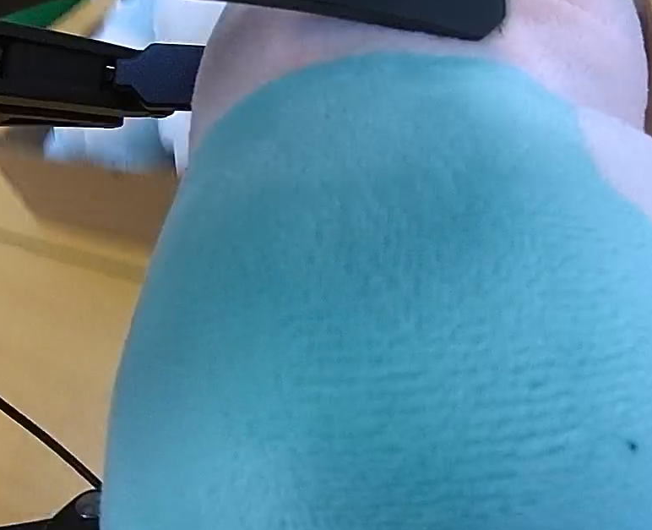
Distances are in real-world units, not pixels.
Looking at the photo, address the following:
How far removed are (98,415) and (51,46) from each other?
0.198 metres

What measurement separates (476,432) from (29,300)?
369 millimetres

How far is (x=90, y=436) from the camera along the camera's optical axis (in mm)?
253

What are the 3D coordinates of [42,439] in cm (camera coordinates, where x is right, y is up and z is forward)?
(-16.6, -9.9, 25.7)

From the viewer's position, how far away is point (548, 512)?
43mm

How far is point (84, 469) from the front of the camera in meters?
0.240

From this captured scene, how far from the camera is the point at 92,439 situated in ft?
0.826

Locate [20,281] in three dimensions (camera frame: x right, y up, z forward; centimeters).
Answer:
(-23.5, -1.3, 34.9)

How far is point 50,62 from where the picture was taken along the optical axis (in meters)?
0.136

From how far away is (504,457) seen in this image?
0.148 feet

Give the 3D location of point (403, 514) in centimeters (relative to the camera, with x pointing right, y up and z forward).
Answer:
(0.7, -2.4, 4.5)

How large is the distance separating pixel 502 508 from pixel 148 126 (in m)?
0.340

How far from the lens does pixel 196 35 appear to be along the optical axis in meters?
0.241

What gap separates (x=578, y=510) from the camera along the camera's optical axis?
0.140 feet

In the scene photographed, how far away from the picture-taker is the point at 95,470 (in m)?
0.240
